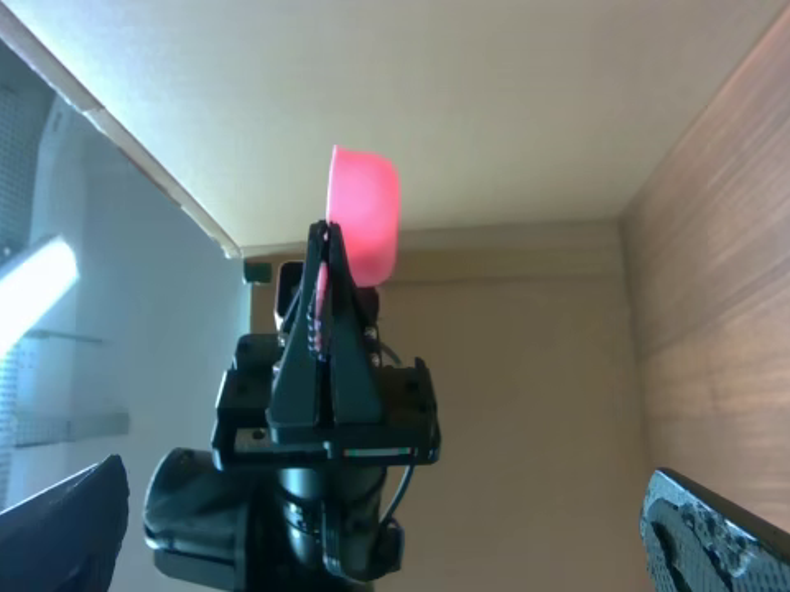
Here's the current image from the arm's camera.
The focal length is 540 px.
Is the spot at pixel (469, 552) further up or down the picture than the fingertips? Down.
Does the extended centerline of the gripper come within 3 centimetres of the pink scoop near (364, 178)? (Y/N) Y.
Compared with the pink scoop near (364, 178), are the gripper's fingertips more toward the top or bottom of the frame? Bottom.
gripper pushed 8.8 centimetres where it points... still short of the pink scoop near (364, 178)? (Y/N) Y.
